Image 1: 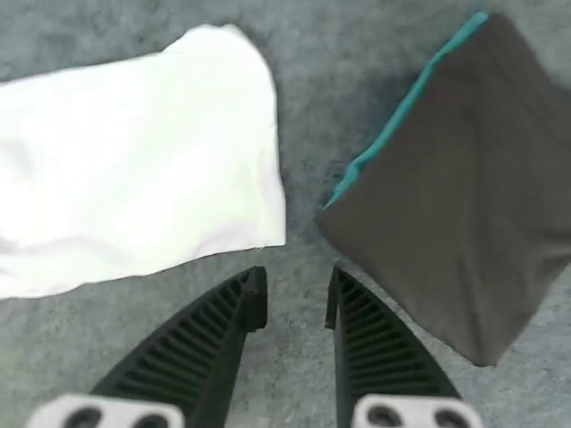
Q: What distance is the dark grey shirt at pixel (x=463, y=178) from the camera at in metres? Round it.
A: 0.25 metres.
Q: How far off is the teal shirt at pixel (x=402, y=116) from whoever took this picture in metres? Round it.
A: 0.26 metres.
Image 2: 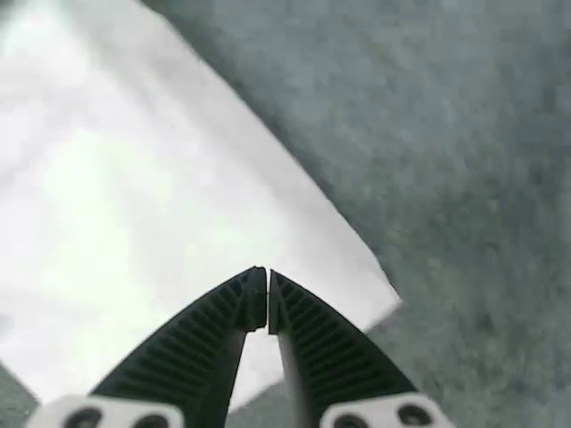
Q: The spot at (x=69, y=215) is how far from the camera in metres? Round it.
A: 0.17 metres.
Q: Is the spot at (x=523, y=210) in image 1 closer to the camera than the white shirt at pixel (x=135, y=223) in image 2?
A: No.
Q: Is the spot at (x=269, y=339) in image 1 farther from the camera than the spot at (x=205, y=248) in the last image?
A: Yes.
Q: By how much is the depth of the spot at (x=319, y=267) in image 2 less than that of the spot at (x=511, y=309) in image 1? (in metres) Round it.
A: 0.07 metres.
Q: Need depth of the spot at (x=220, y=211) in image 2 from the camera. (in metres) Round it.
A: 0.18 metres.
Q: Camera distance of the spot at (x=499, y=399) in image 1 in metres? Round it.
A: 0.31 metres.
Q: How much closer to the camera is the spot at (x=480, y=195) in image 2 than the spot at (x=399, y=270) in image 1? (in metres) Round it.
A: 0.08 metres.
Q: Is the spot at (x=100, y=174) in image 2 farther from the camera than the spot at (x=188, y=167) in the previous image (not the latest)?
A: No.
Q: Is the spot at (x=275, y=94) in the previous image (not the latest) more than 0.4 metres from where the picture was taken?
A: No.
